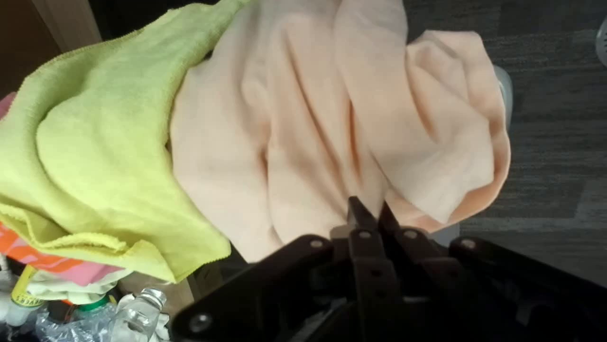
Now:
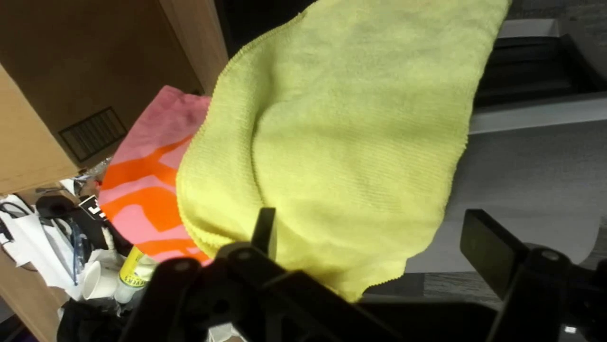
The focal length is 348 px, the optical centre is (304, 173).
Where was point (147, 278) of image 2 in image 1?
[42, 296]
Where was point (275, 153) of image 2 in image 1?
[50, 135]
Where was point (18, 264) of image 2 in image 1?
out of view
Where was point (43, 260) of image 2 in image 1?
out of view
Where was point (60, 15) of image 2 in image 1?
out of view
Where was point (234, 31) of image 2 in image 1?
hidden
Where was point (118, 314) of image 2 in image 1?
[9, 338]
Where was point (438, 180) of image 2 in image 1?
[151, 149]
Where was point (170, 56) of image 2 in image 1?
hidden
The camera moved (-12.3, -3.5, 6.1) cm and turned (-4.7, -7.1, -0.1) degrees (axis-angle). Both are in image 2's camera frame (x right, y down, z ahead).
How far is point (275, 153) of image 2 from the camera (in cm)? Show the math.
In image 1: (50, 135)
Lens distortion: small
With the camera's turn undone = (50, 135) rotated by (4.7, 7.1, 0.1) degrees = (109, 109)
Shift in x = 109 - 275 = -166 px
Pixels from centre = 109 - 304 = -195 px
Depth = (focal length * move right - pixels from centre * move ahead) / shift = (348 * (-12.3) - (-195) * 6.1) / (-166) = (-4280.4 - (-1189.5)) / (-166) = -3090.9 / (-166) = 18.6 cm
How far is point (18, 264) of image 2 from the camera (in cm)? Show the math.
In image 1: out of view, so can't triangulate
Depth by eye: about 115.9 cm
